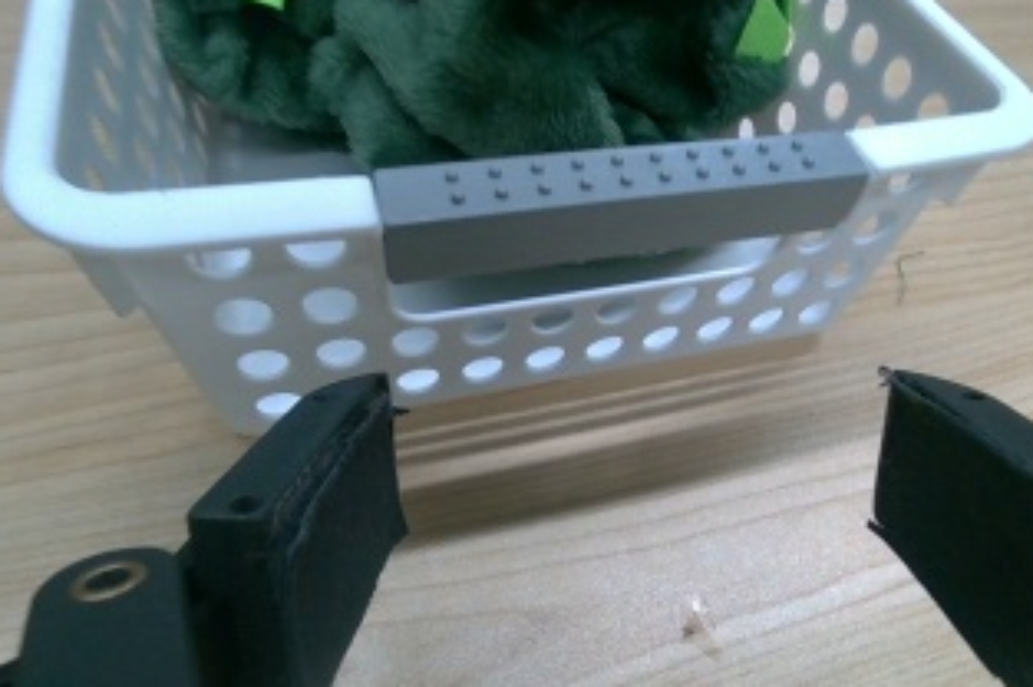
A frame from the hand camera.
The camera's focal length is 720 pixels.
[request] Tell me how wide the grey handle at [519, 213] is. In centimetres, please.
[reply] Maybe 1.6 cm.
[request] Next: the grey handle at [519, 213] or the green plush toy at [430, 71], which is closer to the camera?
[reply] It looks like the grey handle is nearer.
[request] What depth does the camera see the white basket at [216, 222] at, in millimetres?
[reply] About 94 mm.
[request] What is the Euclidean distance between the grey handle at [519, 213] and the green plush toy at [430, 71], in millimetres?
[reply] It's about 49 mm.
